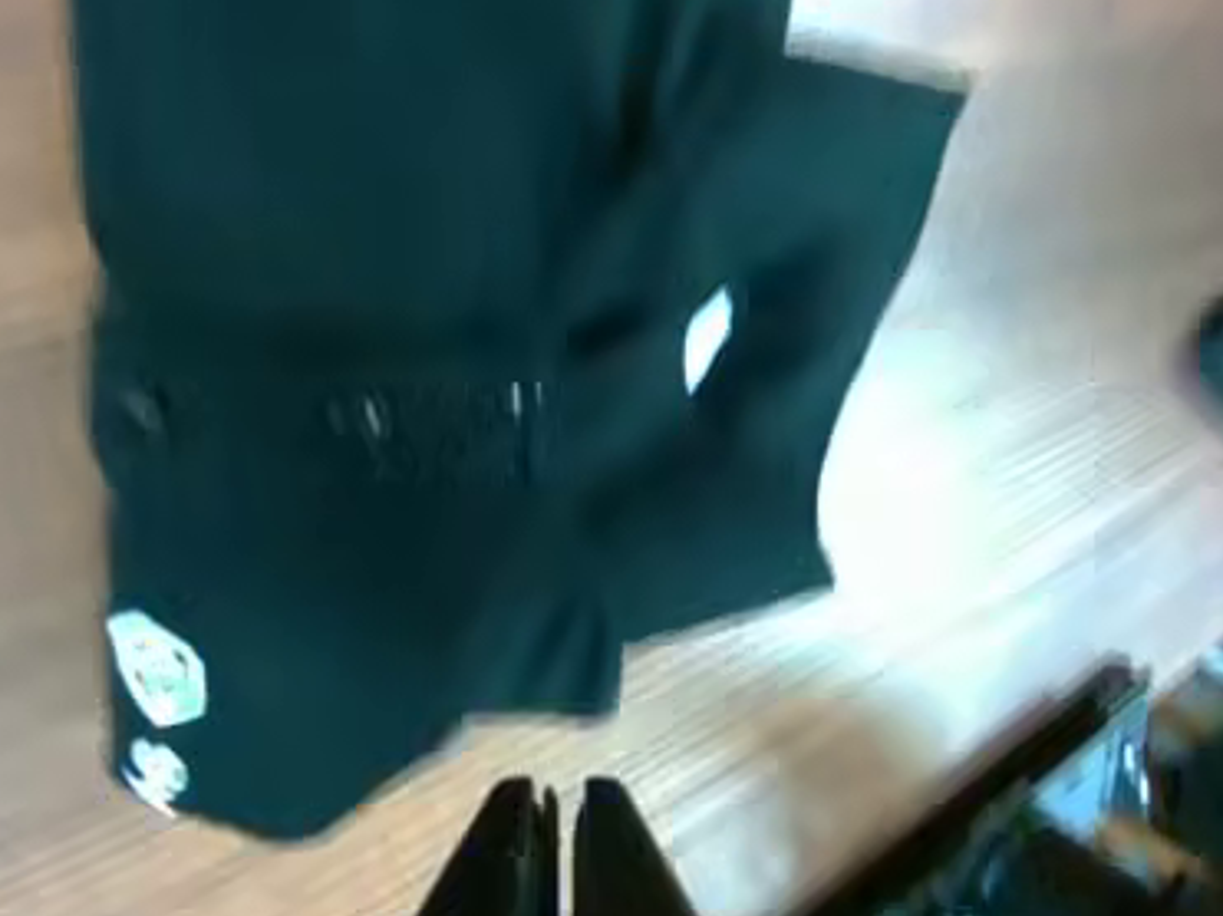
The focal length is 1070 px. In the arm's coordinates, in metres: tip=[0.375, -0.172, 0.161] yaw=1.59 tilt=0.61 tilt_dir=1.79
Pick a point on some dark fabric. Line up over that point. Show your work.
Dark fabric: pixel (459, 130)
Going straight down, the gripper lands at: (139, 408)
Gap right in the image ≈ 0.070 m
Gap up in the image ≈ 0.052 m
Image right, in the arm's axes = (cos(yaw), sin(yaw)) = (cos(1.59), sin(1.59)) = (-0.019, 1.000)
Image up, in the arm's axes = (-sin(yaw), cos(yaw)) = (-1.000, -0.019)
Move = gap right · image right + gap up · image up = 0.070 · (-0.019, 1.000) + 0.052 · (-1.000, -0.019) = (-0.053, 0.069) m
Target = tip + move = (0.375, -0.172) + (-0.053, 0.069) = (0.322, -0.103) m
Distance to move = √((-0.053)² + 0.069²) = 0.087 m
Already lined up (within 0.02 m)? 0.087 ≥ 0.02, so no
